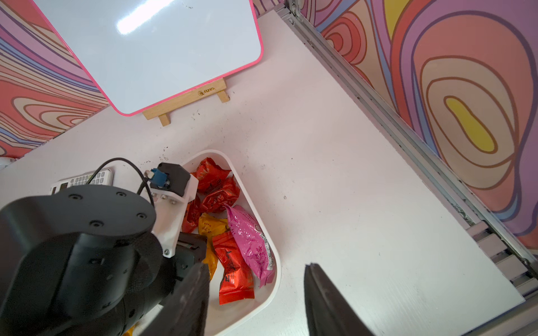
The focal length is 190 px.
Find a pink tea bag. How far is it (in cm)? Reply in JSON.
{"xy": [249, 237], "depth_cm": 29.6}
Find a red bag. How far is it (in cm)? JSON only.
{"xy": [210, 174], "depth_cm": 34.4}
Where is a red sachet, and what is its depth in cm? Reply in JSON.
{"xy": [236, 289], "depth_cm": 29.7}
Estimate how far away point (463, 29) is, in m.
0.220
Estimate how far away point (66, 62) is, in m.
0.462
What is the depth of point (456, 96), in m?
0.260
